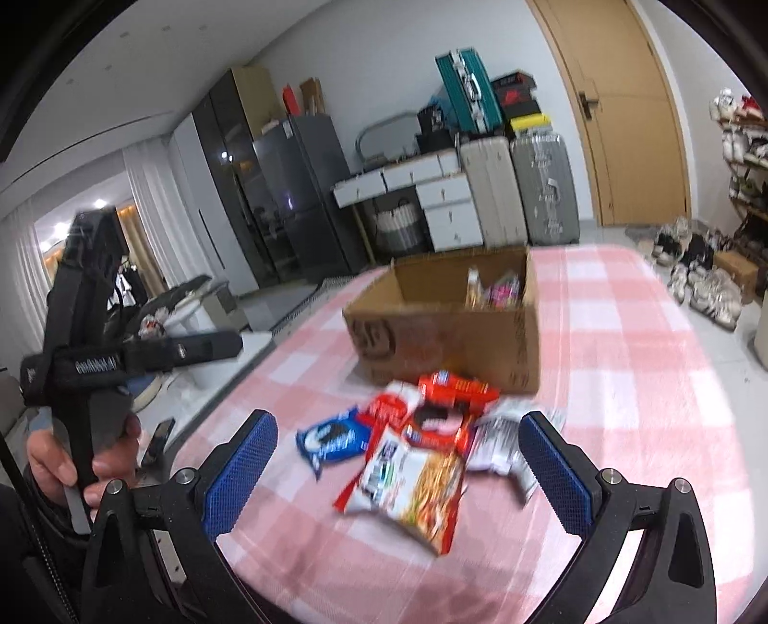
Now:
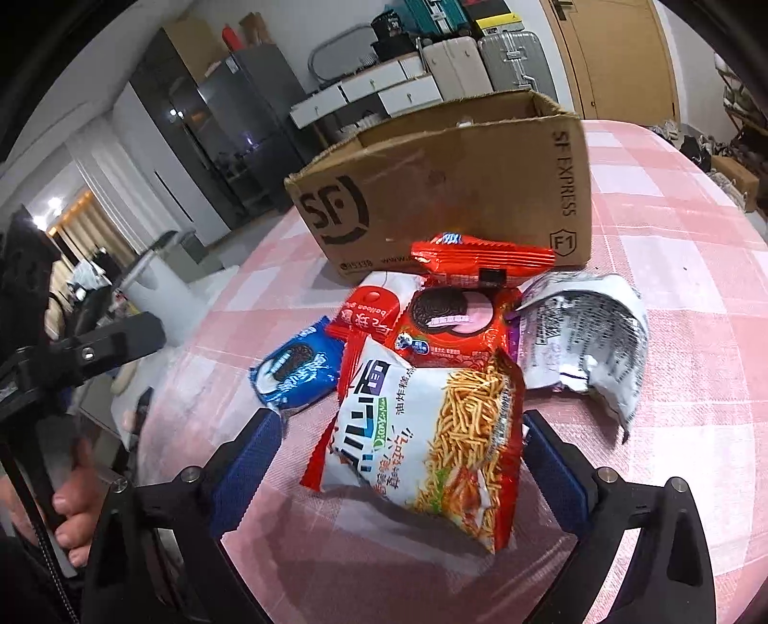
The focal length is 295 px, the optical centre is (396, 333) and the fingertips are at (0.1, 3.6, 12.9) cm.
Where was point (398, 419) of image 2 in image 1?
[399, 474]
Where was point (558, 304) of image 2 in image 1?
[497, 421]
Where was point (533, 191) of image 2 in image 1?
[499, 348]
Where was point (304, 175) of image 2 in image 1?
[356, 309]
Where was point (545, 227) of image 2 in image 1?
[506, 369]
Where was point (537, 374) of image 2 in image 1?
[478, 460]
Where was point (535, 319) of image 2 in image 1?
[484, 429]
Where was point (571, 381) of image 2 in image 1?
[500, 467]
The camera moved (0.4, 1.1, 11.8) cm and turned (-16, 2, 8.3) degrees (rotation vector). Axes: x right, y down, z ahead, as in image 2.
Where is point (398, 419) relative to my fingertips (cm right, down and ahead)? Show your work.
In image 1: (399, 474)
Lens distortion: too large to triangulate
Estimated depth ≈ 11.8 cm
Right of the camera ≈ 0.1 cm
Down from the camera ≈ 3.6 cm
From the fingertips = (right, down, depth) - fingertips = (0.1, 3.6, 11.8) - (0.1, 3.6, 12.9) = (0.0, 0.0, -1.1) cm
Is that point where the fingertips would close? yes
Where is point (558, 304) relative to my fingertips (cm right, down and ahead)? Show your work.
In image 1: (497, 421)
Lens distortion: too large to triangulate
Estimated depth ≈ 12.3 cm
Right of the camera ≈ 7.6 cm
Down from the camera ≈ -1.4 cm
From the fingertips = (right, down, depth) - fingertips = (7.6, -1.4, 12.3) - (0.1, 3.6, 12.9) = (7.5, -5.0, -0.6) cm
Is that point where the fingertips would close? no
